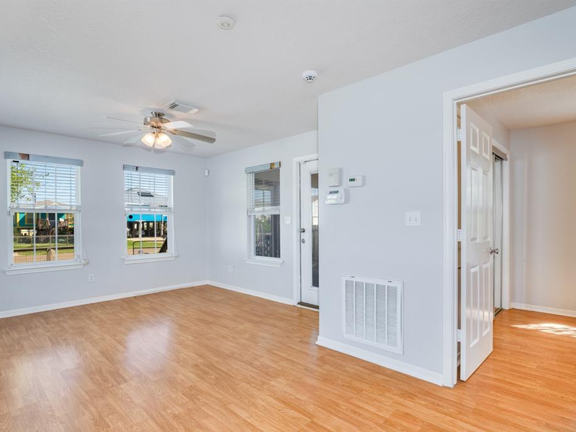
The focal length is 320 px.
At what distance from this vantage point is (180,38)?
2264mm

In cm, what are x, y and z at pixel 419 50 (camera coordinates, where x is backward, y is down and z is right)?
(-240, -126, 101)

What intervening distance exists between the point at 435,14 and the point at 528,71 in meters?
0.74

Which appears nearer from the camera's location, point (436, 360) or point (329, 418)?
point (329, 418)

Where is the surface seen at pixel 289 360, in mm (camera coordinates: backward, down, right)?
(-2924, 1322, 22)

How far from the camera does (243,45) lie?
2.35 meters

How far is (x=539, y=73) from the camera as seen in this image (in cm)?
199

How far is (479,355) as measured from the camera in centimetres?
270

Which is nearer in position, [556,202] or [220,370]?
[220,370]

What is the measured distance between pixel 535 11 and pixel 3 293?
635cm

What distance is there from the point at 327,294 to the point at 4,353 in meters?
3.18

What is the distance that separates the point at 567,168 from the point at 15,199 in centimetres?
742

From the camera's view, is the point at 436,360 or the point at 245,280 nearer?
the point at 436,360

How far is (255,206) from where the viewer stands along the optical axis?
5.65m

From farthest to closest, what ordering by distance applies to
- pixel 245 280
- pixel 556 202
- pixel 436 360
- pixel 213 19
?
1. pixel 245 280
2. pixel 556 202
3. pixel 436 360
4. pixel 213 19

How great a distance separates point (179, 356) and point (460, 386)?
2438 millimetres

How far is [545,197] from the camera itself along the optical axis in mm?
4165

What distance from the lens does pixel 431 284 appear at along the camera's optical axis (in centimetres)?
248

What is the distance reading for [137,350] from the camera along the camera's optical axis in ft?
10.5

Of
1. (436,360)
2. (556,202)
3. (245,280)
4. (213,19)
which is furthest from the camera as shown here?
(245,280)

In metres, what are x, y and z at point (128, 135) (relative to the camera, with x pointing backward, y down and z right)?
(-4.82, -1.20, -2.34)

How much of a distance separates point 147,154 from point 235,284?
2.79 m

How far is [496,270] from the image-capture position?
4380 millimetres
